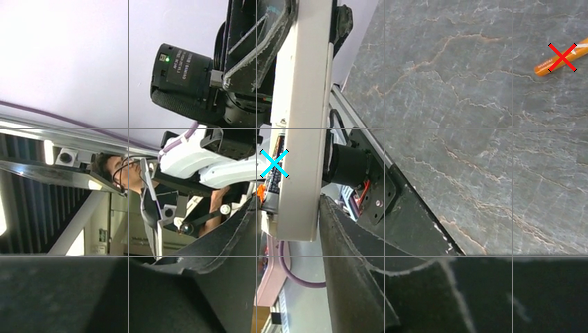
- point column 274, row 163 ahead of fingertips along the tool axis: 1.5 cm
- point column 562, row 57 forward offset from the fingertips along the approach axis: 13.3 cm
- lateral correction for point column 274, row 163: 0.7 cm left
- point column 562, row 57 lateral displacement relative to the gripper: 21.3 cm right
